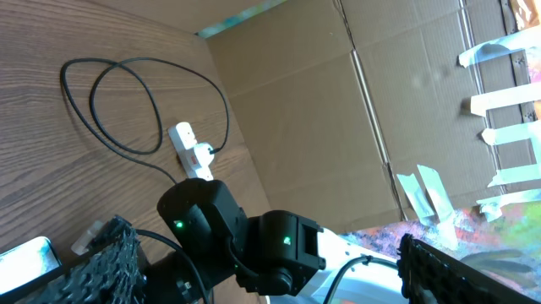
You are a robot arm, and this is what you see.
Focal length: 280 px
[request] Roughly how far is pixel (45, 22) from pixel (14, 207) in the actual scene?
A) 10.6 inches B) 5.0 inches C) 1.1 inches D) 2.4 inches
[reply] A
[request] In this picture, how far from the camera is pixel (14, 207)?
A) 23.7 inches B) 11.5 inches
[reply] B
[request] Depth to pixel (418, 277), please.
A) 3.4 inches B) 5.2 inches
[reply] A
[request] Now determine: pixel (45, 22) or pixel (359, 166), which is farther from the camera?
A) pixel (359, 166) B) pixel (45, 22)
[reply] A
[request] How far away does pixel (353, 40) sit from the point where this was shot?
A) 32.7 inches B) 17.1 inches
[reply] A
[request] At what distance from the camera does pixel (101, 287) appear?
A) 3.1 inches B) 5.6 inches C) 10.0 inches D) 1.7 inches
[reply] A
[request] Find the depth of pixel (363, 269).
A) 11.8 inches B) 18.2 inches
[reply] A
